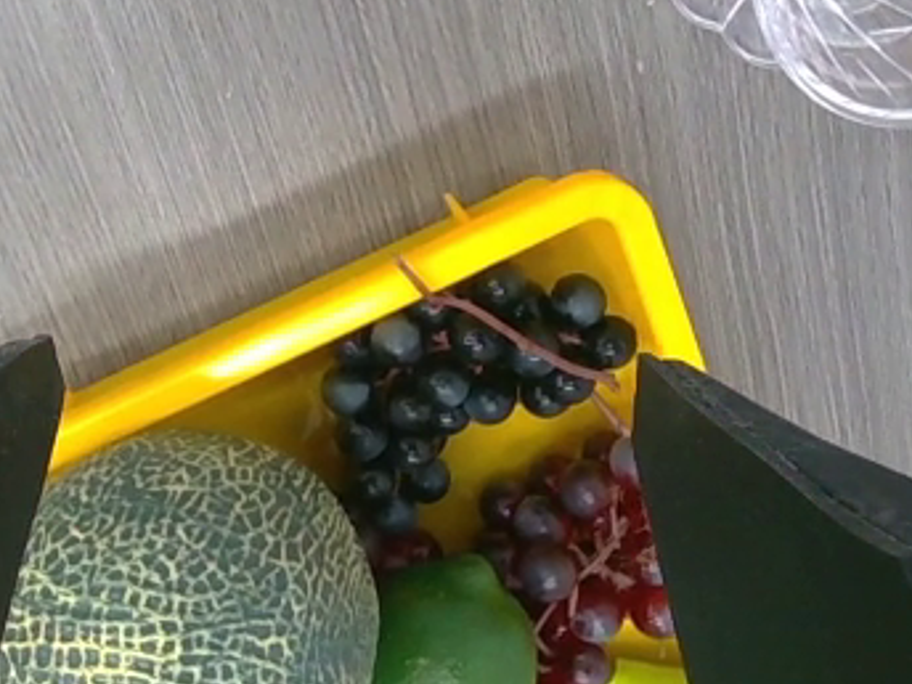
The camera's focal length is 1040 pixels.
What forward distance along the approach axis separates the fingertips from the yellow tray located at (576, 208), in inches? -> 4.9 inches
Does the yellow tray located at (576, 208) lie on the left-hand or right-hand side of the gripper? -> right
